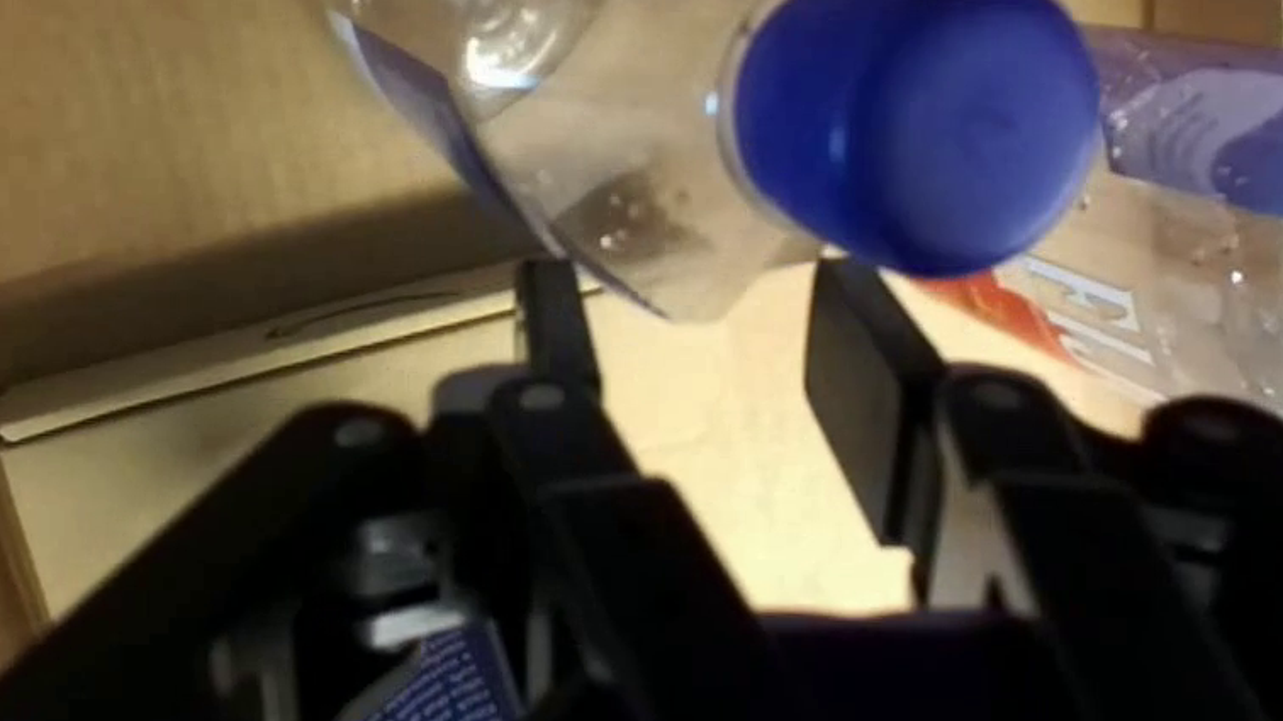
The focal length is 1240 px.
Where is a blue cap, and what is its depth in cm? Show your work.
Location: (917, 90)
Endpoints: (738, 70), (1092, 158)
Apparent size = √((1092 − 738)² + (158 − 70)²) = 365 px
Actual size ≈ 3.4 cm
Depth = focal length × actual size ÷ apparent size = 1240 × 3.4 ÷ 365 = 11.6 cm
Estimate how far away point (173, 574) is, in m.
0.099
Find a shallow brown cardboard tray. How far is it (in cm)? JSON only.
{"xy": [102, 170], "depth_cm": 27.0}
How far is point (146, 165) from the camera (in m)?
0.272
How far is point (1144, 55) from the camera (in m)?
0.248
